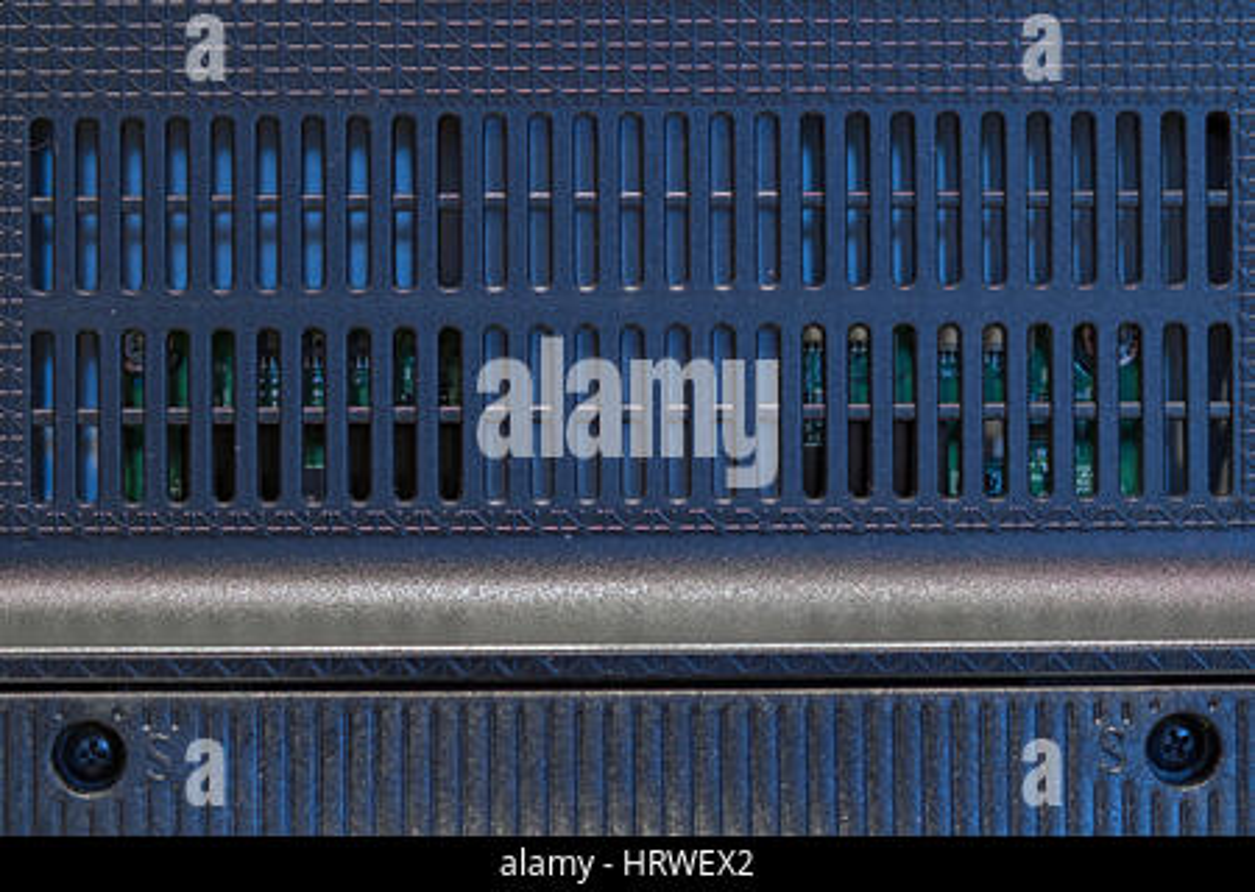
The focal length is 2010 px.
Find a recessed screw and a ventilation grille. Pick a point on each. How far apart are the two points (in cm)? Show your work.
Recessed screw: pixel (1183, 748), depth ≈ 22.4 cm
Ventilation grille: pixel (637, 257), depth ≈ 22.4 cm
Difference across the image ≈ 8.2 cm
Depth difference = 22.4 - 22.4 = 0.0 cm
Total distance = sqrt(difference across the image^2 + depth difference^2) = sqrt(8.2^2 + 0.0^2) = 8.2 cm
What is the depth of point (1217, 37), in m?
0.23
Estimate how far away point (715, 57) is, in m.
0.22
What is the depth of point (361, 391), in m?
0.22
